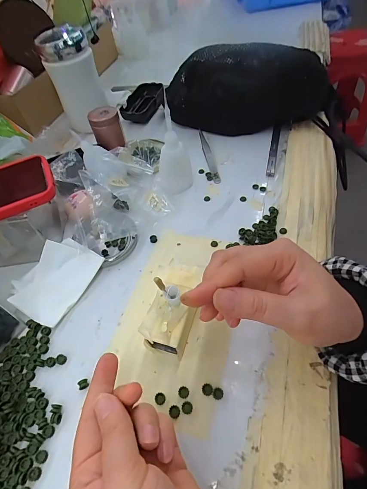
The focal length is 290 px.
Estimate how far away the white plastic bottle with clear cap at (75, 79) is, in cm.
46.7
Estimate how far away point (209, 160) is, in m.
0.43
